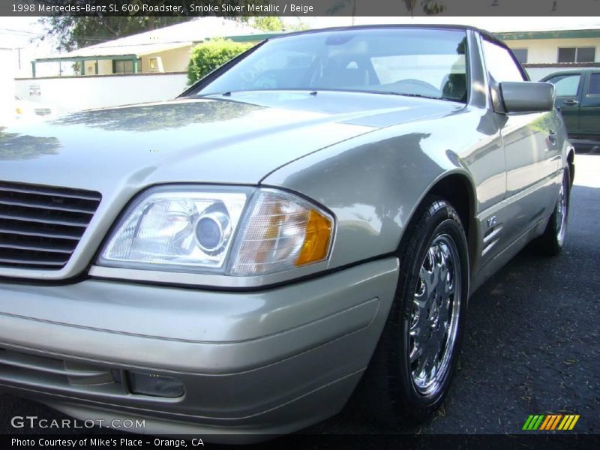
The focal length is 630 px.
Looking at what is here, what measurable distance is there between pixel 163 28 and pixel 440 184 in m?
34.4

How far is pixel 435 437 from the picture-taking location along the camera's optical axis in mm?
2150

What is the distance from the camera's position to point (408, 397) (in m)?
2.03

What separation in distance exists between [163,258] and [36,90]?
26042 millimetres

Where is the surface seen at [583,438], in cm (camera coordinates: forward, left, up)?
(215, -96, -72)

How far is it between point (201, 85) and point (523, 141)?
5.67ft

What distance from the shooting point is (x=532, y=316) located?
3307mm

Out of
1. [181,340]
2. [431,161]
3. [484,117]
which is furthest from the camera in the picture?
[484,117]

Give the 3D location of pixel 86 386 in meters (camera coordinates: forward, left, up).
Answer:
(1.60, 0.54, -0.41)

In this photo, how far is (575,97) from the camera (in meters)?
13.4

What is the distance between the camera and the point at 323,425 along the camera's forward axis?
7.25ft

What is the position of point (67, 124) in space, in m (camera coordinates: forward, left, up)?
(2.23, 0.82, 0.35)

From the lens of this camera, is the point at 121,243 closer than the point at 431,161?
Yes

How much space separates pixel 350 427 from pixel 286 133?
1030 mm

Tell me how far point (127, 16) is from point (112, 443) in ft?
150

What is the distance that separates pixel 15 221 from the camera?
5.66 feet

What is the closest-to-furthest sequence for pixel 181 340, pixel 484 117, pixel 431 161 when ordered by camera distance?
1. pixel 181 340
2. pixel 431 161
3. pixel 484 117

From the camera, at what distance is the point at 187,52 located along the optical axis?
31.1 meters

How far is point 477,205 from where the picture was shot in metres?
2.51

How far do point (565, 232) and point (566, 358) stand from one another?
7.09 ft

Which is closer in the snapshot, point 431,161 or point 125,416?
point 125,416

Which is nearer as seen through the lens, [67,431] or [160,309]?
[160,309]

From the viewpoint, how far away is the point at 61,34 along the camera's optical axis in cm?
4816
